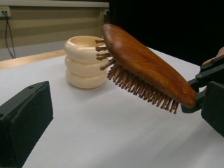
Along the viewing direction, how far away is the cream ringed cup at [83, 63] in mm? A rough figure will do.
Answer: 318 mm
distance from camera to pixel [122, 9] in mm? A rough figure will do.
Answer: 1376 mm
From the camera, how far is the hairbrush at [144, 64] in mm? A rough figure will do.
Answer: 138 mm
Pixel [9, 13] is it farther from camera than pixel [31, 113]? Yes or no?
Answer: Yes
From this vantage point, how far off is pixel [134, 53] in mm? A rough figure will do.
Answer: 138 mm
